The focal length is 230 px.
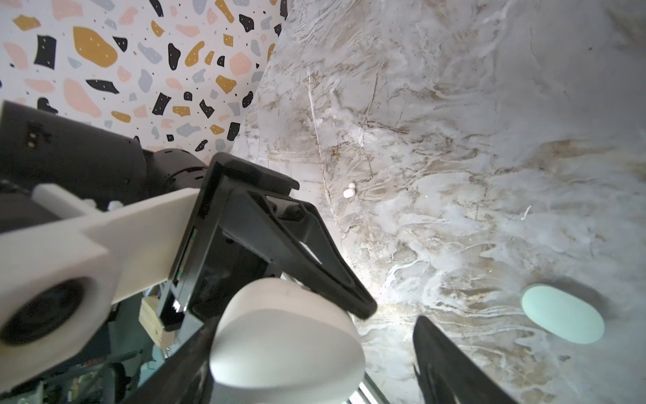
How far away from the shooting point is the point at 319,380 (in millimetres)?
87

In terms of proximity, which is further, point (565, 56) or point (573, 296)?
point (565, 56)

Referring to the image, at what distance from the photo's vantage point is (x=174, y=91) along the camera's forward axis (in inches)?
22.17

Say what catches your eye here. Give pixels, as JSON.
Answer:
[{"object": "white charging case", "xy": [286, 339]}]

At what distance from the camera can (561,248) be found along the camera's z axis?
249 millimetres

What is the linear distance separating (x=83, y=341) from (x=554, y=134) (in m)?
0.426

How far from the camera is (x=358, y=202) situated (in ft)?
1.309

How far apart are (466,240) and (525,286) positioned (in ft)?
0.238

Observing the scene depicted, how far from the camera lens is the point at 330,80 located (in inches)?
18.41

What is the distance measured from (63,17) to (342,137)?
0.541m

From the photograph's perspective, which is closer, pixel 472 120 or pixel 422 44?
pixel 472 120

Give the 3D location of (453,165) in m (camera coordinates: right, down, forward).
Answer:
(0.190, -0.046, 0.319)

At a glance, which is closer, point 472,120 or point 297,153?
point 472,120

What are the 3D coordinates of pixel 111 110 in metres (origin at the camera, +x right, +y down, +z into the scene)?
(-0.466, -0.188, 0.508)

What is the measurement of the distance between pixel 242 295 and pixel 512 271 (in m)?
0.322

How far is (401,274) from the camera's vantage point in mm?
343

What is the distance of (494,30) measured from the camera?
309mm

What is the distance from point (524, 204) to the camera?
27.1 cm
